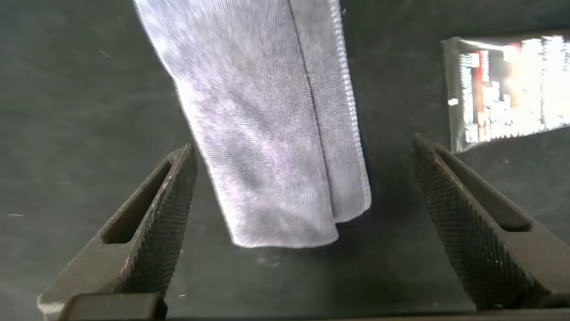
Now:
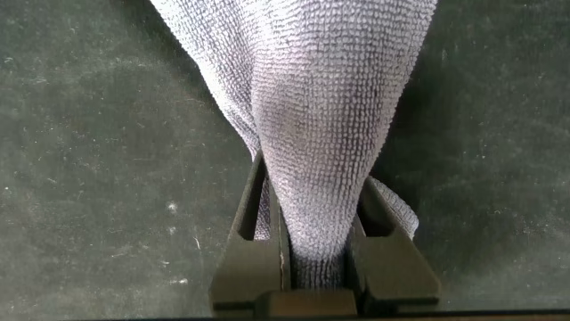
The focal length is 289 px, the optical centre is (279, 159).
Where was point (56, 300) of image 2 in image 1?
hidden
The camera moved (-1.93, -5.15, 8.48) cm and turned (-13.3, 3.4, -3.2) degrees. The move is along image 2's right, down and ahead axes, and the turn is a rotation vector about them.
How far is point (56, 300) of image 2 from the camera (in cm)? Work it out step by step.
Match in image 1: hidden, so can't triangulate
Depth by eye ≈ 14.6 cm
